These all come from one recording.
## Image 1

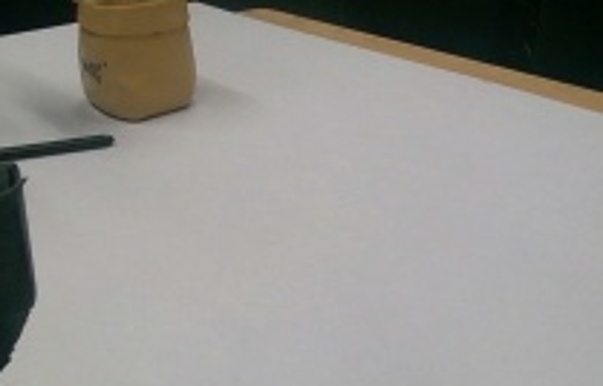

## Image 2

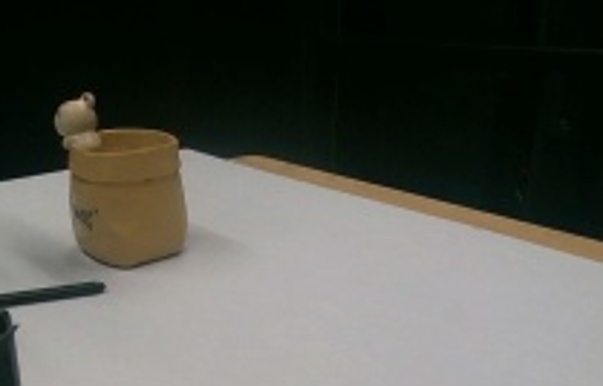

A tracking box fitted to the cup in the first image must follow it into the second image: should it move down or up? down
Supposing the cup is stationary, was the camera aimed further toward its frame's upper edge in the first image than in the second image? no
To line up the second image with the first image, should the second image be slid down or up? up
